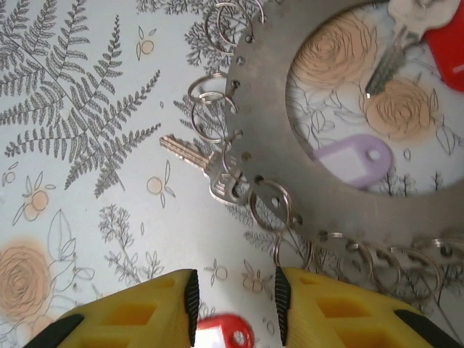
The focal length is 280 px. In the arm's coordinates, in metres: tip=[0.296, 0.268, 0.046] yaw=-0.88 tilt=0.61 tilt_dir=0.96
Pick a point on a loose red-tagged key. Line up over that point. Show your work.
Loose red-tagged key: pixel (221, 333)
Spot straight below the gripper: (250, 265)
Gap right in the picture ~ -0.014 m
Gap up in the picture ~ -0.030 m
Picture right, in the arm's axes = (cos(yaw), sin(yaw)) = (cos(-0.88), sin(-0.88)) = (0.637, -0.771)
Picture up, in the arm's axes = (-sin(yaw), cos(yaw)) = (0.771, 0.637)
Move = gap right * picture right + gap up * picture up = -0.014 * (0.637, -0.771) + (-0.030) * (0.771, 0.637) = (-0.032, -0.008) m
Target = tip + move = (0.296, 0.268) + (-0.032, -0.008) = (0.264, 0.260) m
Length of the move = sqrt((-0.032)**2 + (-0.008)**2) = 0.033 m
Lined up to begin with (within 0.02 m)? 0.033 >= 0.02, so no
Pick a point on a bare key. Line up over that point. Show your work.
Bare key: pixel (197, 161)
Spot straight below the gripper: (250, 265)
Gap right in the picture ~ -0.024 m
Gap up in the picture ~ 0.047 m
Picture right, in the arm's axes = (cos(yaw), sin(yaw)) = (cos(-0.88), sin(-0.88)) = (0.637, -0.771)
Picture up, in the arm's axes = (-sin(yaw), cos(yaw)) = (0.771, 0.637)
Move = gap right * picture right + gap up * picture up = -0.024 * (0.637, -0.771) + 0.047 * (0.771, 0.637) = (0.021, 0.048) m
Target = tip + move = (0.296, 0.268) + (0.021, 0.048) = (0.317, 0.316) m
Length of the move = sqrt(0.021**2 + 0.048**2) = 0.052 m
Lined up to begin with (within 0.02 m)? 0.052 >= 0.02, so no
